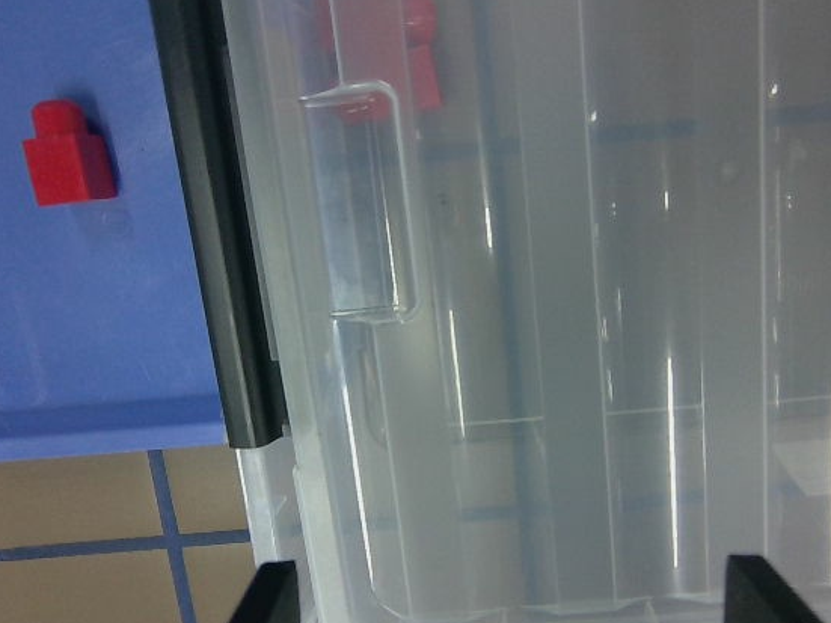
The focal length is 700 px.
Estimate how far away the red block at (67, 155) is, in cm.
39.3
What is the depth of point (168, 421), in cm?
43.4
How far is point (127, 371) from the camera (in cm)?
44.6
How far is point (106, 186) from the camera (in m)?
0.412
